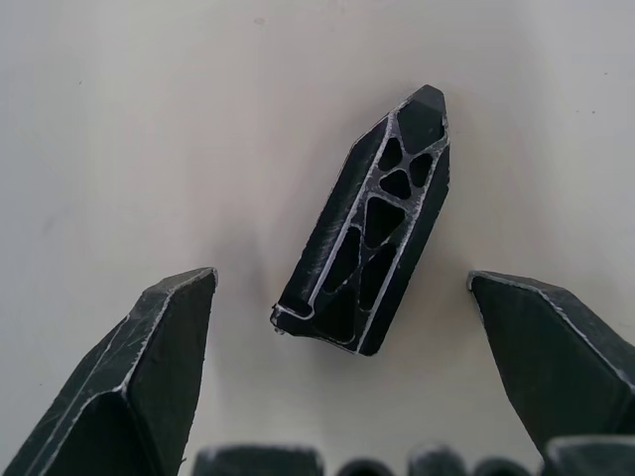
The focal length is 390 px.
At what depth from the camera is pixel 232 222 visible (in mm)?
113

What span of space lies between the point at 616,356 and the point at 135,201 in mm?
120

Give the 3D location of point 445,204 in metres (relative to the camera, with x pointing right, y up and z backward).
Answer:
(0.034, 0.009, -0.108)

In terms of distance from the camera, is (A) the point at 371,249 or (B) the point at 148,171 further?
(B) the point at 148,171

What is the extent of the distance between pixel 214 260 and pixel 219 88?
2.06 inches

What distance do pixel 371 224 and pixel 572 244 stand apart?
0.192 feet

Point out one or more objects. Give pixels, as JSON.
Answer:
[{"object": "table", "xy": [150, 119]}]

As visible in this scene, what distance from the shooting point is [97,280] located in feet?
0.374

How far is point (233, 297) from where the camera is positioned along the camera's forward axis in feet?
0.360

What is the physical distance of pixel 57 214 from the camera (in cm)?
11.8

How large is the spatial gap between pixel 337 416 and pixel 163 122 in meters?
0.099

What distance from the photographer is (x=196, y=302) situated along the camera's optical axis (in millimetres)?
87

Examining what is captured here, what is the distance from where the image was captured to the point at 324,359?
105 millimetres

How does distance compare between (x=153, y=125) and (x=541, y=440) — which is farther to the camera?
(x=153, y=125)

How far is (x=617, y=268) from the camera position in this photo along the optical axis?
0.103 m

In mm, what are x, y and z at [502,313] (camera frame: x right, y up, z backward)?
(41, -18, -88)

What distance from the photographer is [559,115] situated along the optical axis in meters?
0.110

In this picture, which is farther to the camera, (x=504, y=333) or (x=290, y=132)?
(x=290, y=132)
